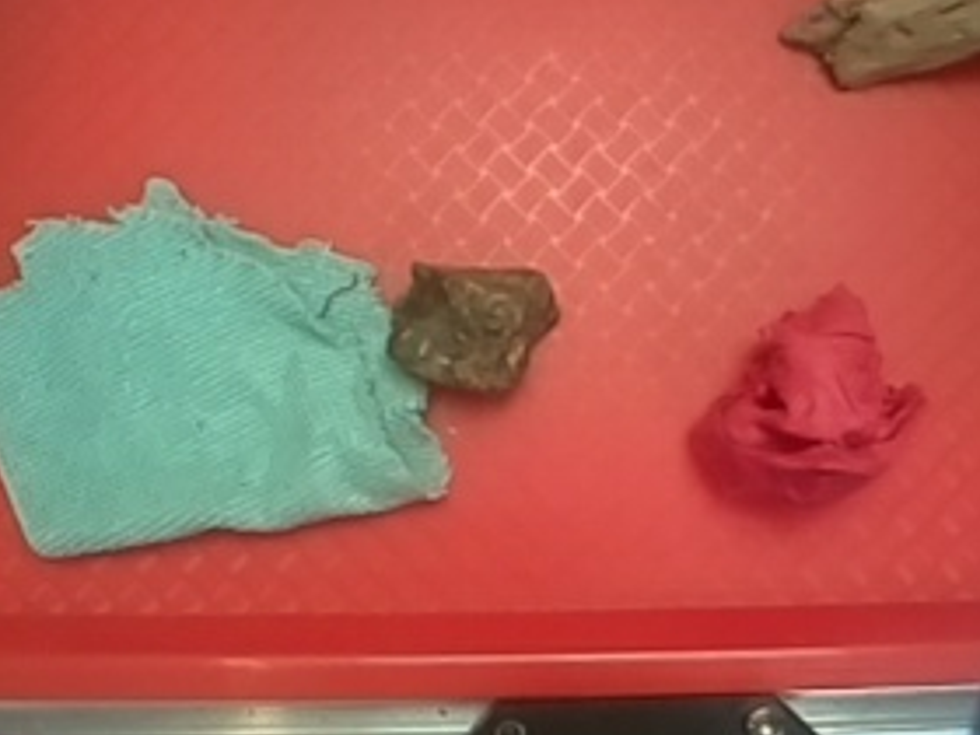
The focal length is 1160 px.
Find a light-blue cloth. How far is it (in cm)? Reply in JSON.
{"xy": [180, 386], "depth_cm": 27.5}
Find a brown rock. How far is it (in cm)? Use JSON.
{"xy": [474, 323], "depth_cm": 26.1}
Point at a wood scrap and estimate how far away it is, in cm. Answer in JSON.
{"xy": [925, 22], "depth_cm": 27.6}
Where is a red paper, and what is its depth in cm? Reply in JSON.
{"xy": [810, 407], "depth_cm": 23.9}
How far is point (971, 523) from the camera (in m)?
0.284
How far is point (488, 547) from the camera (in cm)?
28.0
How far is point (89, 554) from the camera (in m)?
0.276
